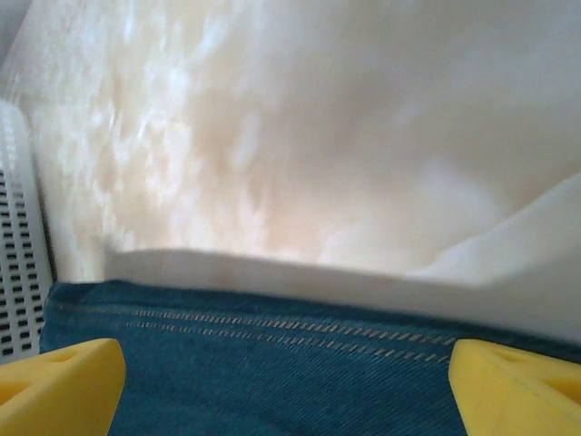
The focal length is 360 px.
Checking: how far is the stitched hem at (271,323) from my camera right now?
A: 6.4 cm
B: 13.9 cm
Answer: B
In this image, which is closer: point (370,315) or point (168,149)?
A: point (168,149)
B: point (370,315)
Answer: B
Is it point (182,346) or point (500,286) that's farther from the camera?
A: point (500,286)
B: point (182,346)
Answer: B
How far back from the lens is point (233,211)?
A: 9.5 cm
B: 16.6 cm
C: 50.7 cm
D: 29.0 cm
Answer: B
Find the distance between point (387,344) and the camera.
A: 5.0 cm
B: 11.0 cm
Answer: B
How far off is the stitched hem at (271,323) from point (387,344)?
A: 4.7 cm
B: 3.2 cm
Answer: A
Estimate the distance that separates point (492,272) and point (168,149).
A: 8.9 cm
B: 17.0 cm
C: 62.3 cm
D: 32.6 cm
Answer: B
